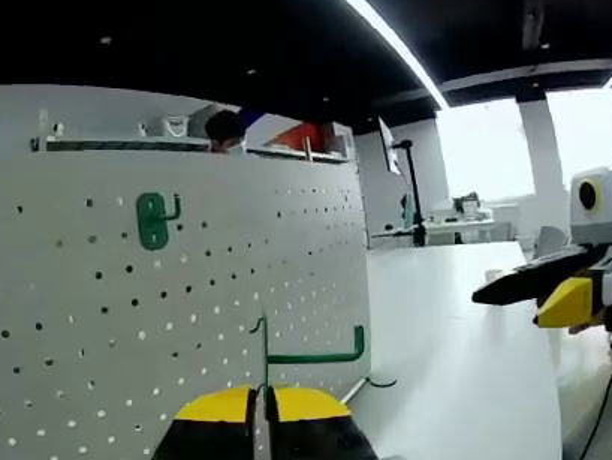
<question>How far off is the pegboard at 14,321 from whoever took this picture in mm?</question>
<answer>128 mm.</answer>
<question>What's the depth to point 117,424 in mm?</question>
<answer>176 mm.</answer>
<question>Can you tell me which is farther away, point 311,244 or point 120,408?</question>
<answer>Point 311,244.</answer>
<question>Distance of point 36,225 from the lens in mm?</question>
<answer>148 mm.</answer>
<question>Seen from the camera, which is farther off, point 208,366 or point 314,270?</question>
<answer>Point 314,270.</answer>
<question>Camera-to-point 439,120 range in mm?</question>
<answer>5196 mm.</answer>
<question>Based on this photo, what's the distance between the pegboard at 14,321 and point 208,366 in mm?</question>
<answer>172 mm.</answer>
